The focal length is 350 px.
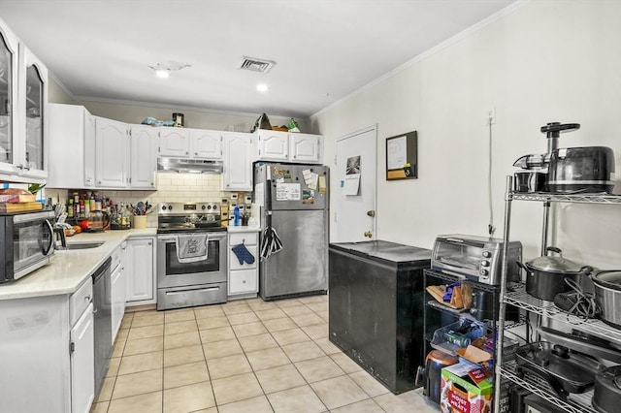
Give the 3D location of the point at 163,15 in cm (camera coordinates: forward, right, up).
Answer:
(234, -100, 130)

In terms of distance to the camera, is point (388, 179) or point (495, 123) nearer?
point (495, 123)

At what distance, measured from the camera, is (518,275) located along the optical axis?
6.58 ft

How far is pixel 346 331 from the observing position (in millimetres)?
2891

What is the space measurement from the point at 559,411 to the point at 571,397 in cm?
17

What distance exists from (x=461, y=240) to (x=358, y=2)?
64.2 inches

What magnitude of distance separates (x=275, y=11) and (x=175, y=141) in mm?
2543

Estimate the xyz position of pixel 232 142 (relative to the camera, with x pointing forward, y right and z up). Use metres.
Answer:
(4.61, -1.04, 0.86)

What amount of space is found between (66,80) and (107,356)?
9.52 ft

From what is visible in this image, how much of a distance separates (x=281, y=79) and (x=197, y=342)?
8.82 ft

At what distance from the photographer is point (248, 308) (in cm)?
409

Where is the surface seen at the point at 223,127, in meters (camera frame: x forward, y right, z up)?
(4.91, -1.23, 1.12)

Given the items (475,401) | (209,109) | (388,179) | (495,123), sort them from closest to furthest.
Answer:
(475,401) < (495,123) < (388,179) < (209,109)

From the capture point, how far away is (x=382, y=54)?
296 centimetres

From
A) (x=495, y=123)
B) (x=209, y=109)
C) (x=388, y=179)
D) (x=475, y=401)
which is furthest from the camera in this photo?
(x=209, y=109)

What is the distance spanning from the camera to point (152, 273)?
3.96 meters

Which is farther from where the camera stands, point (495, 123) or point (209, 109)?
point (209, 109)

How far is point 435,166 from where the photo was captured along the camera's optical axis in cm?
278

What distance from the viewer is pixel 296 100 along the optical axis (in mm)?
4344

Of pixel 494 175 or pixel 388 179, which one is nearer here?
pixel 494 175

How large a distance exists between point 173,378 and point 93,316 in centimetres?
81

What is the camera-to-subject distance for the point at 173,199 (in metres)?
4.60

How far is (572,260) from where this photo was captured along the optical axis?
186cm
